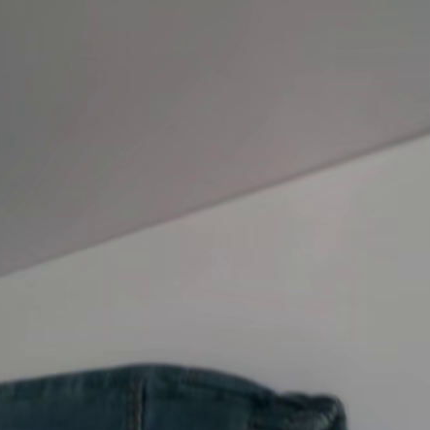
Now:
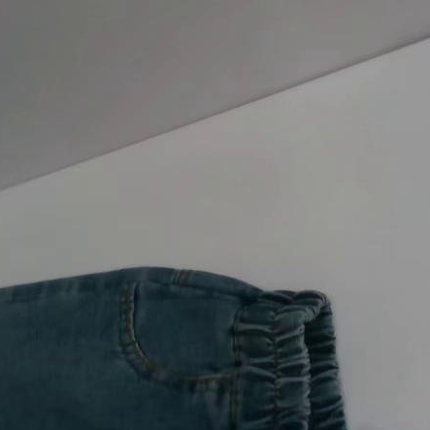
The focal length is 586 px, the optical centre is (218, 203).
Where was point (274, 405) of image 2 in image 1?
out of view
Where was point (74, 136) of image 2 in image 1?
[80, 224]
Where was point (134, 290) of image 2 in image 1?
[142, 389]
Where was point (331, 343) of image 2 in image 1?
out of view
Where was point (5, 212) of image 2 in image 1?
[7, 298]
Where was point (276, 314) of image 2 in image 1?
[290, 422]
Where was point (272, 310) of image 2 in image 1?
[286, 416]
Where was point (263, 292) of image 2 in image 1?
[276, 395]
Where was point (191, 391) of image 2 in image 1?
out of view
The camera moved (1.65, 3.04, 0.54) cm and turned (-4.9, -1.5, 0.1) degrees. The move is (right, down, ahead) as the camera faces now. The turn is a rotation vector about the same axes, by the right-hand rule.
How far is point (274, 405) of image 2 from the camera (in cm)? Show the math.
In image 1: out of view, so can't triangulate
Depth: about 31.2 cm
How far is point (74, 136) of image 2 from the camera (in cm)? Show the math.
In image 1: (80, 224)
Lens distortion: small
Corrected for the turn = (80, 224) rotated by (4.9, 1.5, -0.1) degrees = (96, 174)
Shift in y = 174 - 136 = 38 px
Pixels from centre = 174 - 203 = -29 px
Depth = (focal length * move down - pixels from centre * move ahead) / shift = (586 * 3.04 - (-29) * 0.54) / 38 = (1781.44 - (-15.66)) / 38 = 1797.1 / 38 = 47.3 cm
